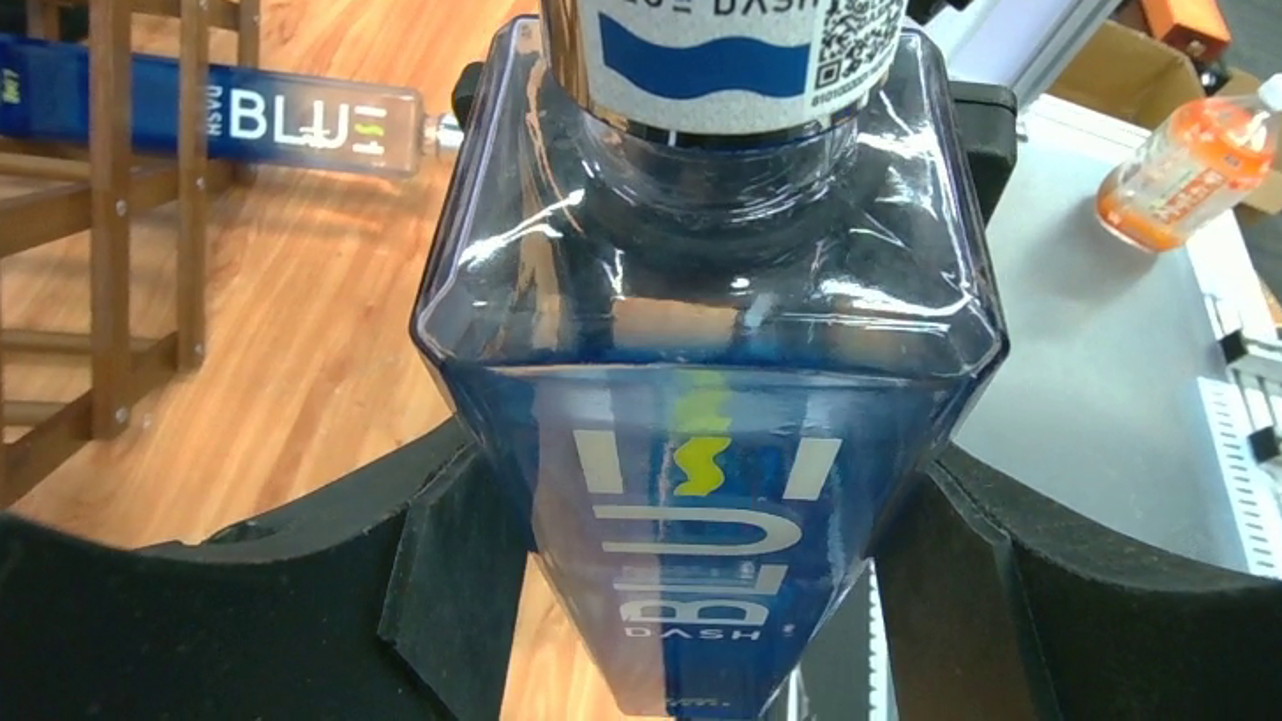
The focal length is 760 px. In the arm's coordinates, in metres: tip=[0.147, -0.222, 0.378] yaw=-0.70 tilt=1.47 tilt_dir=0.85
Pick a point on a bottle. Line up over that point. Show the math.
Bottle: at (708, 332)
Where the gripper would land: (704, 400)
Offset right in the image: about -0.015 m
Offset up in the image: about -0.031 m (as if seen from straight overhead; perspective puts the point's pixel above the landing spot)
Image right, in the arm's axes = (cos(yaw), sin(yaw)) = (cos(-0.70), sin(-0.70)) = (0.765, -0.644)
Image up, in the arm's axes = (-sin(yaw), cos(yaw)) = (0.644, 0.765)
Move = offset right * image right + offset up * image up = -0.015 * (0.765, -0.644) + (-0.031) * (0.644, 0.765) = (-0.031, -0.014) m
New position = tip + move = (0.147, -0.222) + (-0.031, -0.014) = (0.116, -0.236) m
Distance to move = sqrt((-0.031)^2 + (-0.014)^2) = 0.034 m
Lined up before moving (within 0.02 m)? 0.034 >= 0.02, so no
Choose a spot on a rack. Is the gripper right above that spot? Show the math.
Rack: at (110, 184)
Where the gripper would land: (704, 400)
Offset right in the image: about -0.246 m
Offset up in the image: about 0.169 m
Image right, in the arm's axes = (cos(yaw), sin(yaw)) = (cos(-0.70), sin(-0.70)) = (0.765, -0.644)
Image up, in the arm's axes = (-sin(yaw), cos(yaw)) = (0.644, 0.765)
Move = offset right * image right + offset up * image up = -0.246 * (0.765, -0.644) + 0.169 * (0.644, 0.765) = (-0.079, 0.288) m
New position = tip + move = (0.147, -0.222) + (-0.079, 0.288) = (0.068, 0.066) m
Distance to move = sqrt((-0.079)^2 + 0.288^2) = 0.299 m
Lined up (within 0.02 m)? 0.299 >= 0.02, so no
